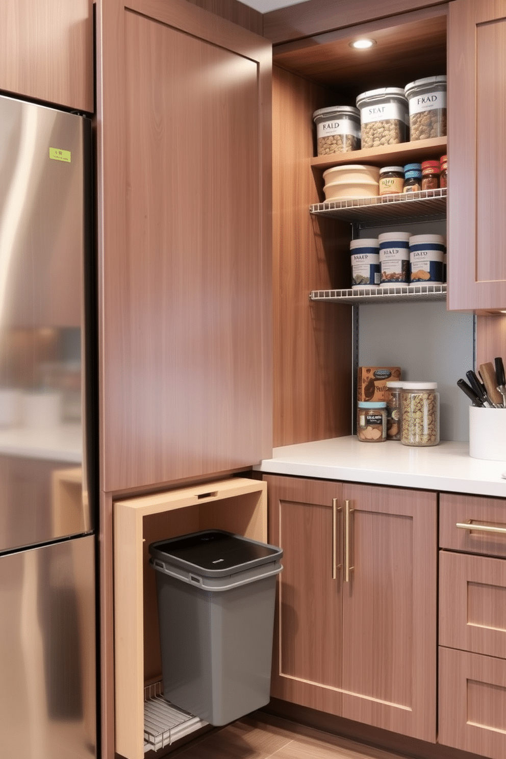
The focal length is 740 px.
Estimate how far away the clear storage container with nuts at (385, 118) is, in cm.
237.9
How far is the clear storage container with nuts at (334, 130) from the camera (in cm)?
251.0
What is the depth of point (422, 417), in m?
2.48
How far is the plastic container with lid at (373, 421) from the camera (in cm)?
260.2
